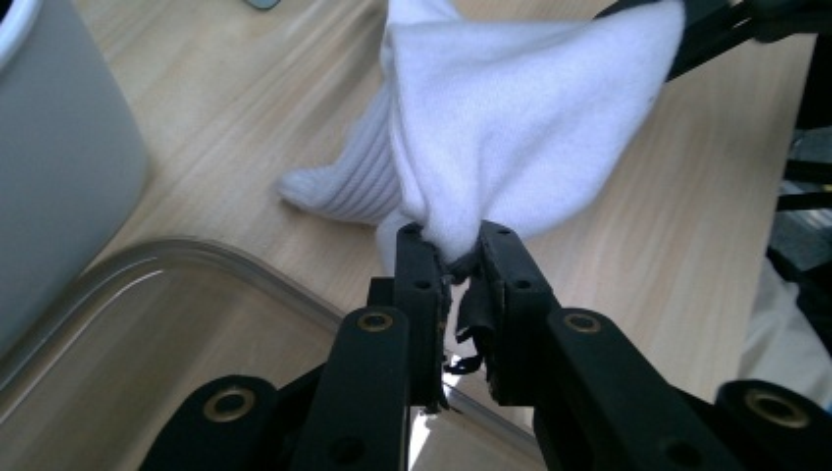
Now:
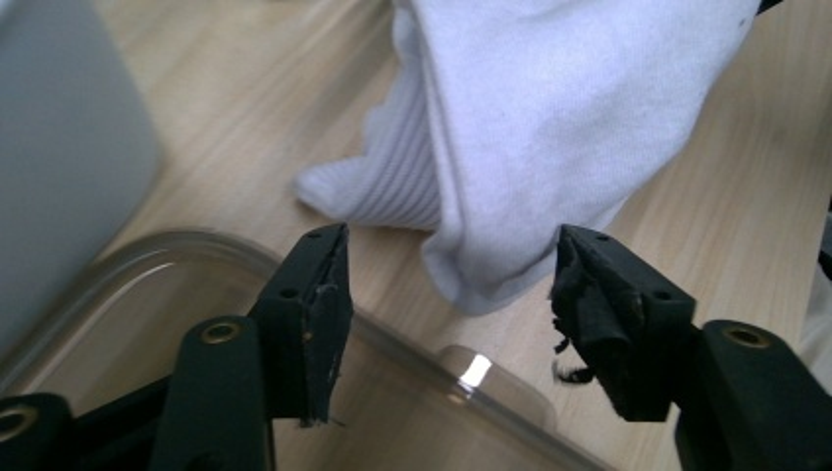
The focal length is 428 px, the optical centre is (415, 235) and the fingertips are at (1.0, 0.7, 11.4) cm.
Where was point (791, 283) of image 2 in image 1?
[740, 281]
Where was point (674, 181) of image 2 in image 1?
[634, 190]
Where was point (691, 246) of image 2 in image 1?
[650, 249]
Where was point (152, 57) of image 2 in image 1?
[137, 69]
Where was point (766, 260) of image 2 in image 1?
[717, 261]
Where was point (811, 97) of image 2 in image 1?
[761, 110]
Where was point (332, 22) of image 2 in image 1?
[315, 35]
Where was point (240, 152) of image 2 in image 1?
[226, 161]
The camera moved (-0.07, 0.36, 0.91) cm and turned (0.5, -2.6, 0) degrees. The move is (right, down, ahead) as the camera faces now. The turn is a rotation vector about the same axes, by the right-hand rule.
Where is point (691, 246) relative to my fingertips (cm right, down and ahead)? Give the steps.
In image 1: (650, 249)
Lens distortion: small
Corrected for the turn = (650, 249) rotated by (-0.5, 2.6, 0) degrees = (676, 253)
Parallax in x = 676 - 691 = -15 px
Pixels from centre = 676 - 415 = 261 px
Depth = (focal length * move right - pixels from centre * move ahead) / parallax = (428 * (-0.07) - 261 * 0.91) / (-15) = (-29.96 - 237.51) / (-15) = -267.47 / (-15) = 17.8 cm
Right of the camera: about 11.6 cm
Down from the camera: about 0.4 cm
From the fingertips = (right, down, depth) - fingertips = (11.6, 0.4, 17.8) - (1.0, 0.7, 11.4) = (10.6, -0.3, 6.4) cm
Between the fingers? no
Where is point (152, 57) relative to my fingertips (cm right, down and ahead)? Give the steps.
In image 1: (137, 69)
Lens distortion: small
Corrected for the turn = (137, 69) rotated by (-0.5, 2.6, 0) degrees = (165, 78)
Parallax in y = 78 - 57 = 21 px
Pixels from centre = 78 - 235 = -157 px
Depth = (focal length * move down - pixels from centre * move ahead) / parallax = (428 * 0.36 - (-157) * 0.91) / 21 = (154.08 - (-142.87)) / 21 = 296.95 / 21 = 14.1 cm
Right of the camera = (x - centre x) * depth / focal length = (152 - 415) * 14.1 / 428 = -8.7 cm
Down from the camera = (y - centre y) * depth / focal length = (57 - 235) * 14.1 / 428 = -5.9 cm
From the fingertips = (right, down, depth) - fingertips = (-8.7, -5.9, 14.1) - (1.0, 0.7, 11.4) = (-9.7, -6.6, 2.7) cm
Between the fingers? no
